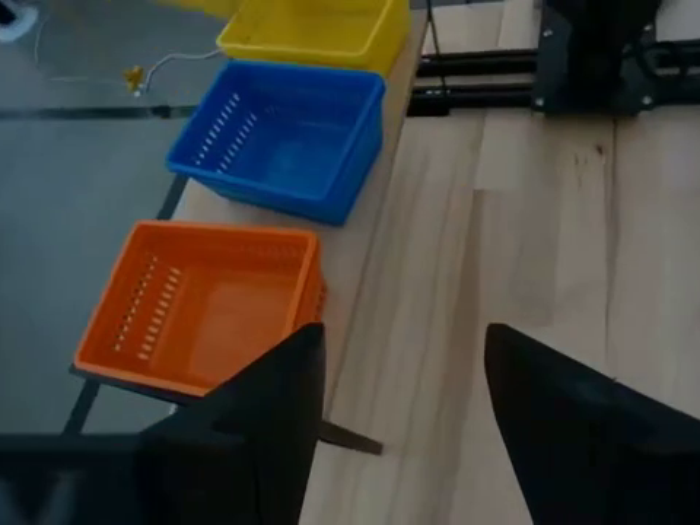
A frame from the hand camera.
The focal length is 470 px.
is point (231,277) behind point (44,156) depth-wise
no
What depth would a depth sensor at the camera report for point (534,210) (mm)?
493 millimetres
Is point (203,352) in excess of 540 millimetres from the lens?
no
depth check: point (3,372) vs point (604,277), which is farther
point (3,372)
